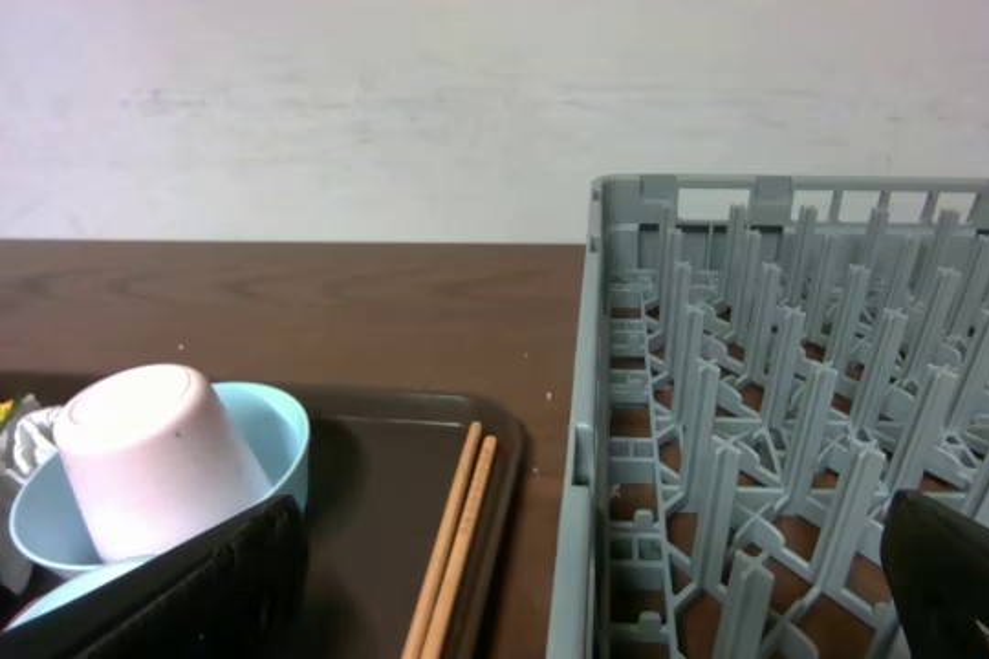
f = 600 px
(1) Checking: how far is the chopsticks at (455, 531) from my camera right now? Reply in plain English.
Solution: Looks like 0.29 m.
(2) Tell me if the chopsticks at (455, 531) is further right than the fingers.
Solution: No.
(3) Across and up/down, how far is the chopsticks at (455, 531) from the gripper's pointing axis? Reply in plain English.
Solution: Move the gripper 0.06 m to the left and 0.14 m down.
